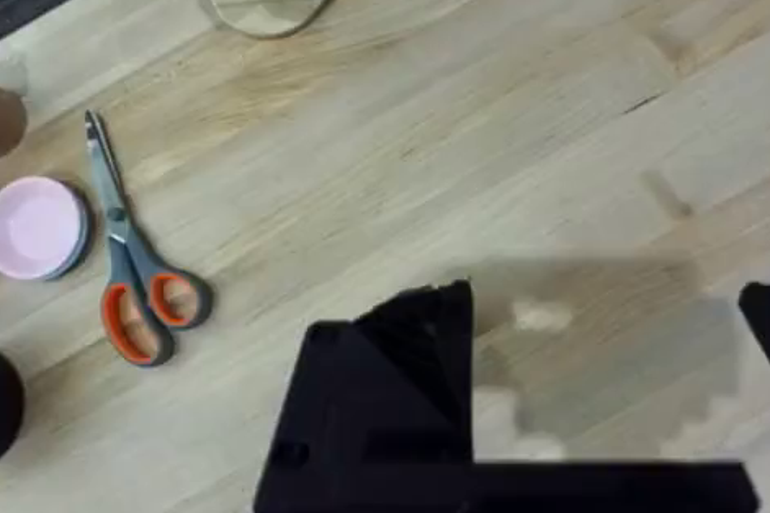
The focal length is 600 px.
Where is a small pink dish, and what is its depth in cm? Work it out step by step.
Position in the image: (36, 226)
Edges: (37, 177), (37, 280)
Apparent size = 280 − 177 = 103 px
Physical size ≈ 8.0 cm
Depth = focal length × physical size / apparent size = 600 × 8.0 / 103 = 46.6 cm
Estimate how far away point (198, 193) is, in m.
0.464
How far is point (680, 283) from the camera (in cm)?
41.7
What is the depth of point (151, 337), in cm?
44.9
